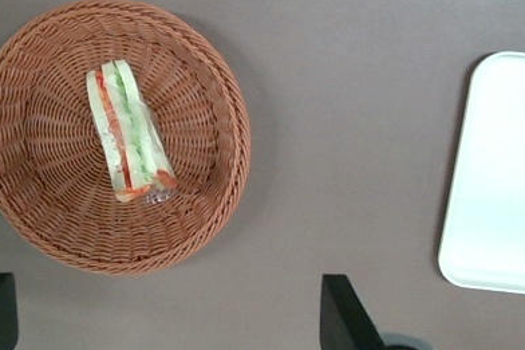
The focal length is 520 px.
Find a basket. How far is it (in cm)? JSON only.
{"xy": [35, 149], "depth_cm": 59.3}
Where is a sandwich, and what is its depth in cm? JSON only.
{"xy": [127, 132], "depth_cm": 49.6}
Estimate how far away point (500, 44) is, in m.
0.54
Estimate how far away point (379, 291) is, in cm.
60.2
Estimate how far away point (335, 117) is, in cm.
56.9
